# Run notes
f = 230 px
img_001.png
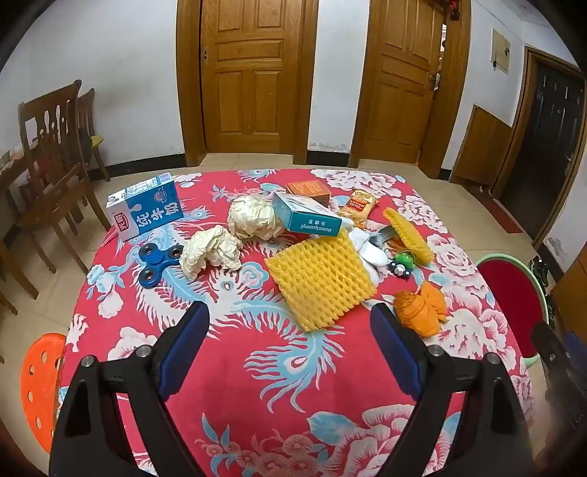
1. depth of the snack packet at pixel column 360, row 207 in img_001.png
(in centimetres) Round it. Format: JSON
{"result_cm": 31}
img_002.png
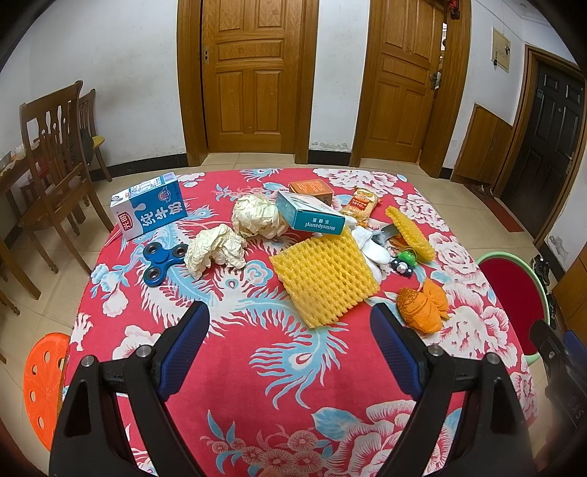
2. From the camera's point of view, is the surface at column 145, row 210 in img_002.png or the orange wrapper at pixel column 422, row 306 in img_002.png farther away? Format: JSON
{"result": "surface at column 145, row 210 in img_002.png"}
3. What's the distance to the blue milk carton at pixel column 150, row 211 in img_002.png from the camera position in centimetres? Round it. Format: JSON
{"result_cm": 27}
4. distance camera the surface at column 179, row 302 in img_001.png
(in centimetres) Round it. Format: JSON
{"result_cm": 21}
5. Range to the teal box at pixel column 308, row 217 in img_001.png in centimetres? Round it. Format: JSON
{"result_cm": 19}
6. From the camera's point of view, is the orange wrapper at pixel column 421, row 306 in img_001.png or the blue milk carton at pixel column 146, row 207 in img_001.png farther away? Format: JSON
{"result": "blue milk carton"}
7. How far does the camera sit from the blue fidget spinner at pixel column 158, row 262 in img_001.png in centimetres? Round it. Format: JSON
{"result_cm": 23}
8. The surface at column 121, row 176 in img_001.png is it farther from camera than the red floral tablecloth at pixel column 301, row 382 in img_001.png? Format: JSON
{"result": true}
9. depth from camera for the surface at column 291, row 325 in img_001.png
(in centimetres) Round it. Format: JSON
{"result_cm": 20}
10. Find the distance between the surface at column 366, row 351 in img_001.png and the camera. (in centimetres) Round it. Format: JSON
{"result_cm": 18}
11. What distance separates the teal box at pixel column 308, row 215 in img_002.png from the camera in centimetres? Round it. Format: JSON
{"result_cm": 20}
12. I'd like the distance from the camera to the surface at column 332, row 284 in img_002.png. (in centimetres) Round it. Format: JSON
{"result_cm": 20}
